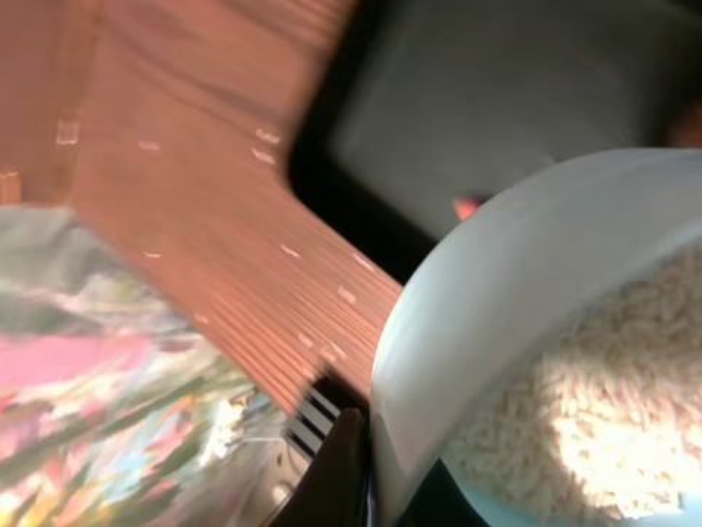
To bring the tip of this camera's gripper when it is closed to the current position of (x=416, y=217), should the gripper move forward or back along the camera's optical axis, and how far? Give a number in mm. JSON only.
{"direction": "forward", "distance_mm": 190}

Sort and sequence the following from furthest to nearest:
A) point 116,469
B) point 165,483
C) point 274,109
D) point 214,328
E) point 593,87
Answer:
point 165,483
point 116,469
point 214,328
point 274,109
point 593,87

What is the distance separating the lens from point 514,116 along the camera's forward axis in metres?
0.243

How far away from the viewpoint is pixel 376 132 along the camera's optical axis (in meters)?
0.290

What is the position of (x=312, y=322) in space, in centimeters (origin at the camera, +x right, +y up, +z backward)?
(-2.8, -4.3, -34.9)

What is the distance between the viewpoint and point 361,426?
0.087 m

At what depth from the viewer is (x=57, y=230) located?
1.796ft

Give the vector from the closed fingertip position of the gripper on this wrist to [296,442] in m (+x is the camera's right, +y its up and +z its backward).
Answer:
(-0.045, -0.101, -0.265)

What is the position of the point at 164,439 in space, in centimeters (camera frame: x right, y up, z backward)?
(-40.3, -38.3, -104.9)

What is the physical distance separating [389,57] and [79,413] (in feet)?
2.486

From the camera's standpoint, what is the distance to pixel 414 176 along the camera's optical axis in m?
0.280

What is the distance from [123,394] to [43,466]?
151 millimetres

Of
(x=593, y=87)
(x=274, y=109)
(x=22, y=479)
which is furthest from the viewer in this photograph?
(x=22, y=479)

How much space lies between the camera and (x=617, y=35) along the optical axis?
21.2cm

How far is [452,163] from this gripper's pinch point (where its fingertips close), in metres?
0.200

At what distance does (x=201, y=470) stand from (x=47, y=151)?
1078 millimetres

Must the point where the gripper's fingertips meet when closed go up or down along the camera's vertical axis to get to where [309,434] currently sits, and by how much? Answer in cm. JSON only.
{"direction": "down", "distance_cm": 9.0}

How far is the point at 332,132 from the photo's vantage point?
1.012 ft

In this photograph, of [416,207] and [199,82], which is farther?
[199,82]

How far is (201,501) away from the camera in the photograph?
1399 millimetres

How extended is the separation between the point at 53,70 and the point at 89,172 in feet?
0.304

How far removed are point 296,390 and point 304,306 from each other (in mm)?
70

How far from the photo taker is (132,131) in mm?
428

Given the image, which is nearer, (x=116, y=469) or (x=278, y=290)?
(x=278, y=290)

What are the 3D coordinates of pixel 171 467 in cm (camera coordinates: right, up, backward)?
(-42.9, -49.1, -116.0)

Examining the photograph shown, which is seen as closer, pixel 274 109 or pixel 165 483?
pixel 274 109

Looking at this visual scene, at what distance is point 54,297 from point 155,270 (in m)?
0.245
